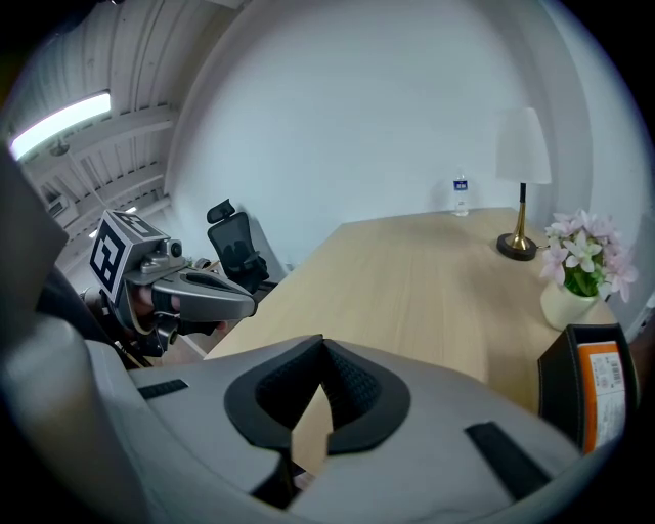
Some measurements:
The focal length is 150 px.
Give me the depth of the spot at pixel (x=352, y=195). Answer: 85.6 cm
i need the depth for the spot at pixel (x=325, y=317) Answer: 36.0 cm
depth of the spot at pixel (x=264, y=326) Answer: 39.2 cm
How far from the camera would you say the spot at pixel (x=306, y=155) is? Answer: 84.9 cm
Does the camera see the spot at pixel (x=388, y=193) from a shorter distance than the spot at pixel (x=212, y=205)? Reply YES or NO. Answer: YES
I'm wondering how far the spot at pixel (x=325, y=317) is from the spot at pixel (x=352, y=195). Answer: 73.2 cm
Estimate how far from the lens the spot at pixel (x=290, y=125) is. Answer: 78.0 cm
